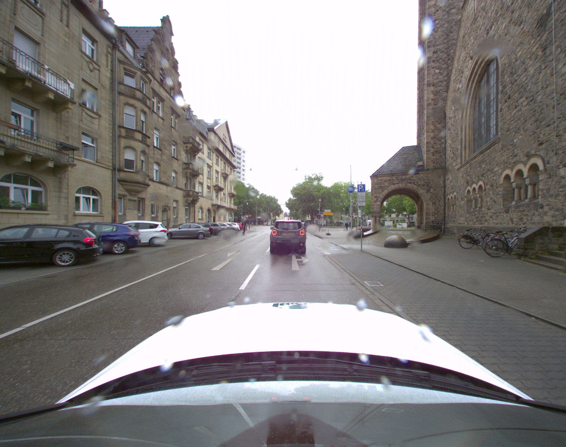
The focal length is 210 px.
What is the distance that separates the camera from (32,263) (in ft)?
22.9

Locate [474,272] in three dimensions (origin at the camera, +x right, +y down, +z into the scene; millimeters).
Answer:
(5233, 1395, 5901)

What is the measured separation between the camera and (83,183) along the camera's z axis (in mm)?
14551

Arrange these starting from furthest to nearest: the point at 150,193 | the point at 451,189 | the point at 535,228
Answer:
the point at 150,193, the point at 451,189, the point at 535,228

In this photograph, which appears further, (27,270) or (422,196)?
(422,196)

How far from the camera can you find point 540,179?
8455 mm

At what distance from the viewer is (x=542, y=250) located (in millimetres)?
7245

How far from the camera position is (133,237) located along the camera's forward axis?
1035 cm

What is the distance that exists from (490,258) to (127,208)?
965 inches

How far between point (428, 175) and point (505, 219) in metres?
12.7

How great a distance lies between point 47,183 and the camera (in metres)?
12.1

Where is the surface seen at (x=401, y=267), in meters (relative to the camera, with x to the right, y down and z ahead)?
(3.79, 1.49, 7.01)

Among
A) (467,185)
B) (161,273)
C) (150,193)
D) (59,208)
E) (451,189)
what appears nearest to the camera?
(161,273)

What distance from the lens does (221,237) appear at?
2257cm

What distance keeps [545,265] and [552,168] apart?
13.5ft

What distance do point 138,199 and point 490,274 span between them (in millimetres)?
24815

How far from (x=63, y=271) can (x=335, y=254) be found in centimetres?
1010

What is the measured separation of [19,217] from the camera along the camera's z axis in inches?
425

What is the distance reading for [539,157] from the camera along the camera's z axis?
8448 millimetres

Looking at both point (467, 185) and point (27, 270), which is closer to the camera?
point (27, 270)

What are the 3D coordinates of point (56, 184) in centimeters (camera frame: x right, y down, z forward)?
(-1364, -218, 1254)

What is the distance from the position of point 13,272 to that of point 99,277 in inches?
123

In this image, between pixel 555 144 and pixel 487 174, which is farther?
pixel 487 174
